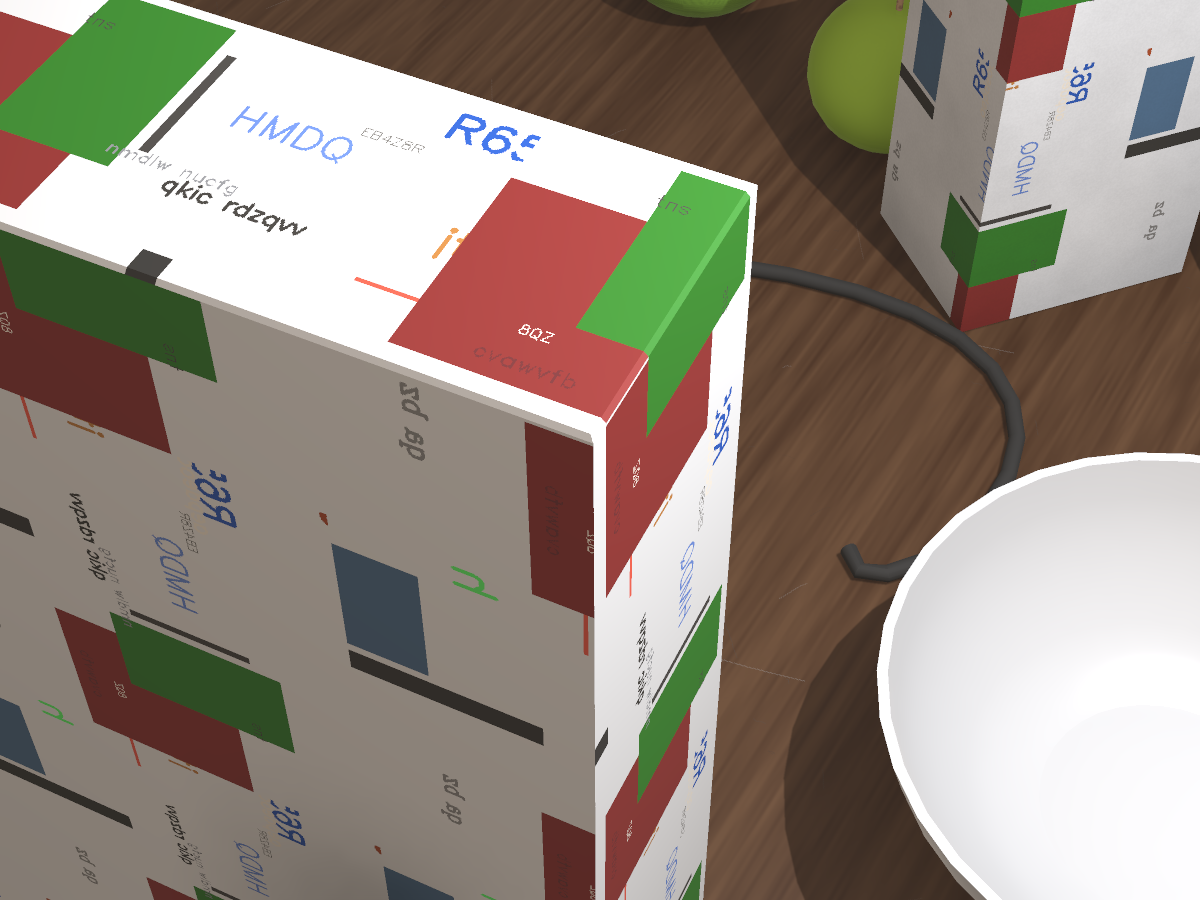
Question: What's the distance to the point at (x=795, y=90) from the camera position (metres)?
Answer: About 0.805 meters

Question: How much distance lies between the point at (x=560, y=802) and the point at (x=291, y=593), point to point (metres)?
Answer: About 0.060 meters

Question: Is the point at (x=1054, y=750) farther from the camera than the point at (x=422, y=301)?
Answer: Yes

